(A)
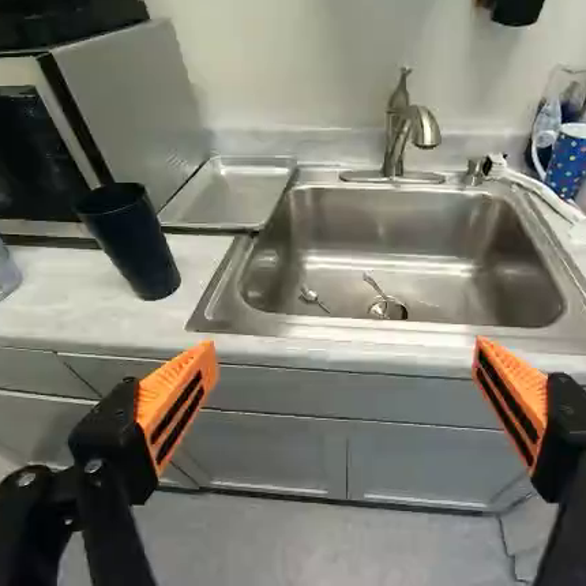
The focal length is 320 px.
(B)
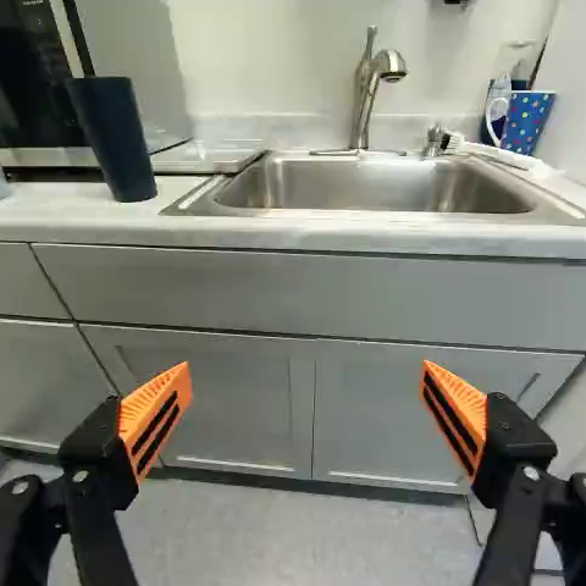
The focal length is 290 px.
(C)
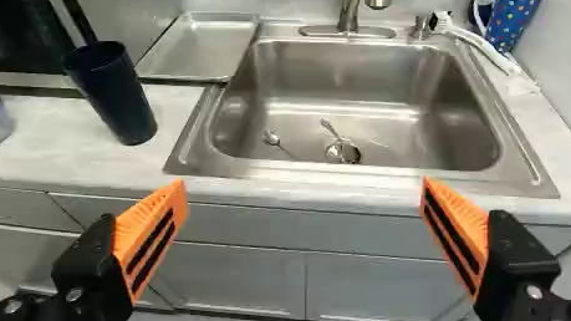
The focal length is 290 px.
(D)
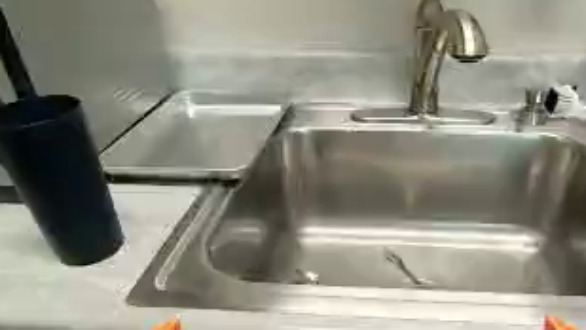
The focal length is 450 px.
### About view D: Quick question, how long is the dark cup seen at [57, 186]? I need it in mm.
175 mm

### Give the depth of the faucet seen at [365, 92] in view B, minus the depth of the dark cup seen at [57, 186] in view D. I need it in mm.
203 mm

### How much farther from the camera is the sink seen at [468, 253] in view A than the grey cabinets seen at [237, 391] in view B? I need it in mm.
212 mm

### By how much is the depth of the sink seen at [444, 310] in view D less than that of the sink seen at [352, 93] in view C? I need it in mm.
393 mm

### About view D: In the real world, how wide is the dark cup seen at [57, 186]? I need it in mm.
82 mm

